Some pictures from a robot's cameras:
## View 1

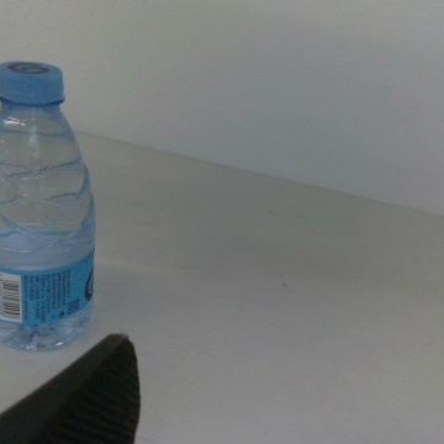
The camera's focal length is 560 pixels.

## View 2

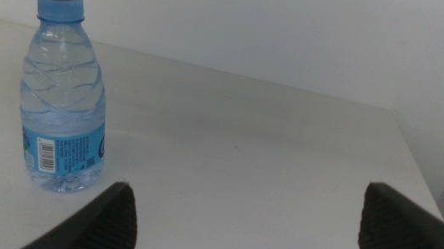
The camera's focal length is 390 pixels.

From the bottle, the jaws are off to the right as seen in the photo.
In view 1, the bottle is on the left.
